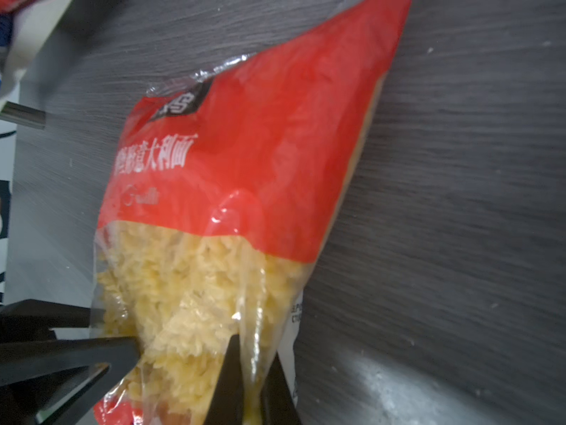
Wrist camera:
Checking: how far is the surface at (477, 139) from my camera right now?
About 9 centimeters.
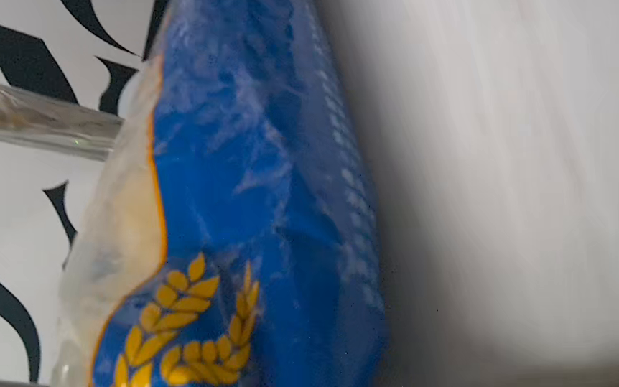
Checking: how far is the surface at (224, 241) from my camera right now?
About 9 centimeters.
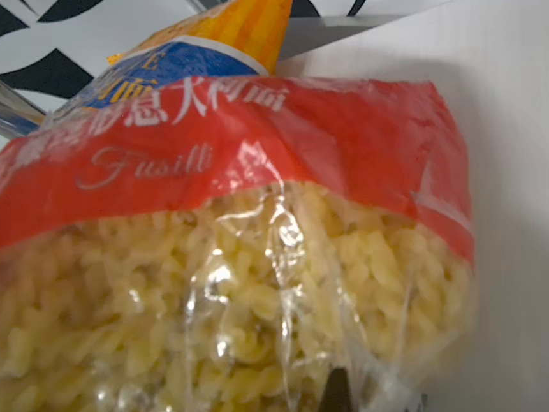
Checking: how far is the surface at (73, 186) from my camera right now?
About 10 centimeters.
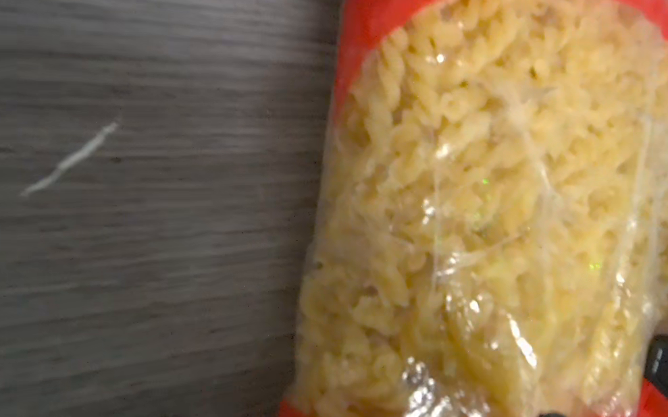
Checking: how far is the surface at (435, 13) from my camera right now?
About 10 centimeters.
